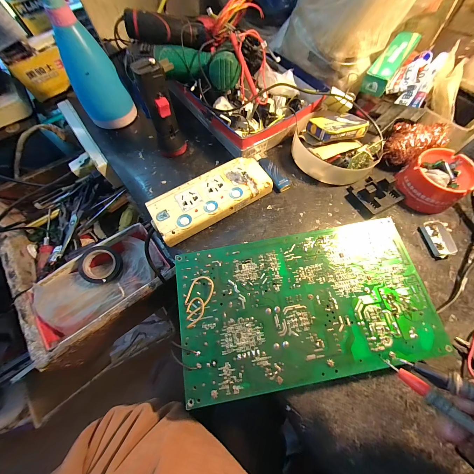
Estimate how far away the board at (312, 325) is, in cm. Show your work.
Endpoints: (180, 338), (426, 287)
True span ≈ 29.9 cm
Span in the image = √((426 − 180)² + (338 − 287)²) = 251 px
Focal length ≈ 210 px
Depth = focal length × true span / span in the image = 210 × 29.9 / 251 = 25.0 cm
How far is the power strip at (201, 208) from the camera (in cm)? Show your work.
Endpoints: (153, 226), (265, 171)
True span ≈ 18.4 cm
Span in the image = √((265 − 153)² + (226 − 171)²) = 125 px
Depth = focal length × true span / span in the image = 210 × 18.4 / 125 = 30.9 cm
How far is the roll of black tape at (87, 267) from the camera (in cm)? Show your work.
Endpoints: (77, 265), (123, 265)
True span ≈ 7.9 cm
Span in the image = 123 − 77 = 46 px
Depth = focal length × true span / span in the image = 210 × 7.9 / 46 = 36.1 cm
